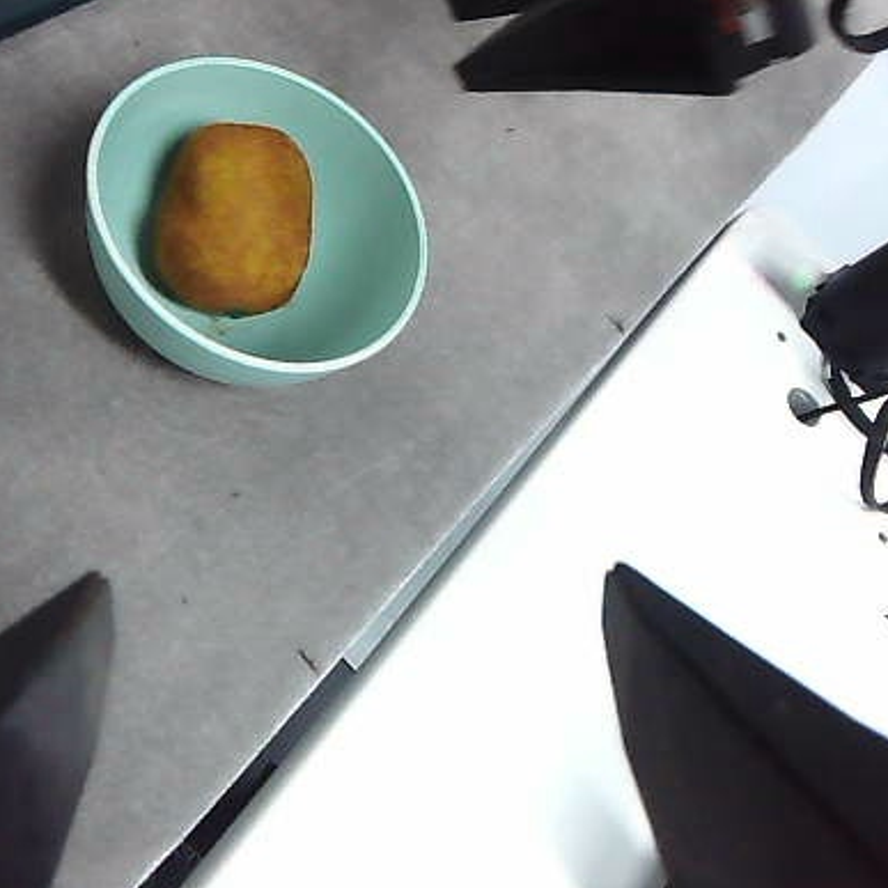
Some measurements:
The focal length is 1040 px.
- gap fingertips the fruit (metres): 0.245
